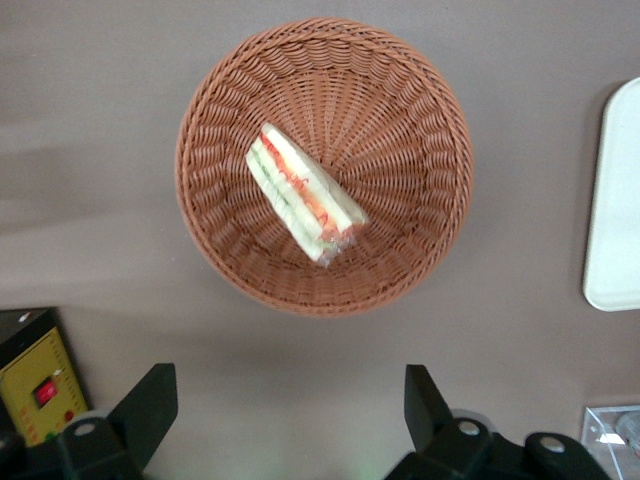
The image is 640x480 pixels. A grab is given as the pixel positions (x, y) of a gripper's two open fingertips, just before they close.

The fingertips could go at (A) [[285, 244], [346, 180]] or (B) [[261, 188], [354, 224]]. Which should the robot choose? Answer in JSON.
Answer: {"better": "A", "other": "slips"}

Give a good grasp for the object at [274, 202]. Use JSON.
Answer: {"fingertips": [[280, 244], [338, 166]]}

